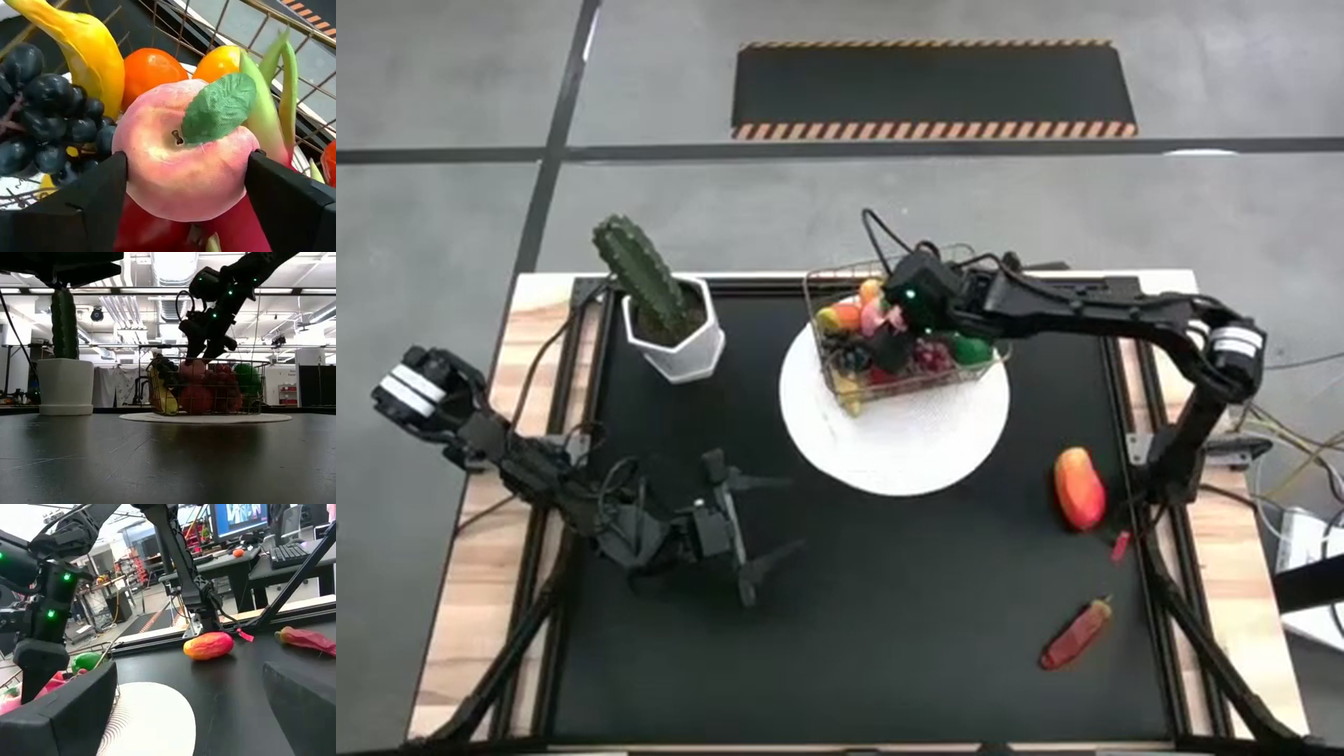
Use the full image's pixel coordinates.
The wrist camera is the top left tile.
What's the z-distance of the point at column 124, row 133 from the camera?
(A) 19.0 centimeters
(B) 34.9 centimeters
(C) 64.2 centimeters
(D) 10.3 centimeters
D
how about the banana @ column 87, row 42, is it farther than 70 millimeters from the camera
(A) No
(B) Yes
B
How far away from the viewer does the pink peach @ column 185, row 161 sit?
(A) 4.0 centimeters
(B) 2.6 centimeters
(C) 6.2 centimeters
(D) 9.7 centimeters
D
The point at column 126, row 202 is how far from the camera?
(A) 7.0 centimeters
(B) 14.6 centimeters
B
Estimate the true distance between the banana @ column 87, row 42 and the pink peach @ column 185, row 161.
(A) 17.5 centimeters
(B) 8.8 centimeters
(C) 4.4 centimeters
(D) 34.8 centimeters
B
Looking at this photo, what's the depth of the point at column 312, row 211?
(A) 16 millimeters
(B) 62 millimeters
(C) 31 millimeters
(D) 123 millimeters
B
